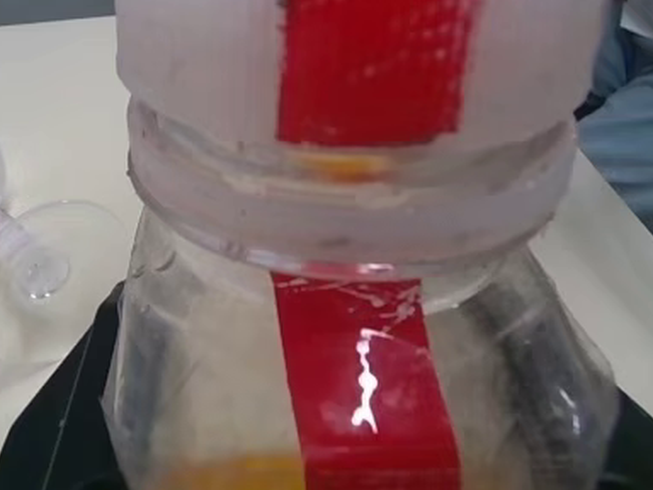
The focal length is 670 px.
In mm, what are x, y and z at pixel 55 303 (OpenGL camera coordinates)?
(-112, -24, -267)

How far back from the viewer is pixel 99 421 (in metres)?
0.062

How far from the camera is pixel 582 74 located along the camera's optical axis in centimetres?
6.5

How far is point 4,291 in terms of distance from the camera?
26.7 centimetres

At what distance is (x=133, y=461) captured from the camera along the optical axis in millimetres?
62

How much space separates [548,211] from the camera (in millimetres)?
67

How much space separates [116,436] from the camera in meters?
0.064

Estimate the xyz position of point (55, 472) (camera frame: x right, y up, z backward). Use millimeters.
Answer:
(-24, -20, -58)

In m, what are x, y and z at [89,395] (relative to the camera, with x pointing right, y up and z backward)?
(-0.024, -0.015, -0.065)

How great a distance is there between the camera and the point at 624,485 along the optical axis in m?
0.066

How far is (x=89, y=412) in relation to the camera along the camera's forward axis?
6.3cm

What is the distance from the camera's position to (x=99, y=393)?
6.5 centimetres
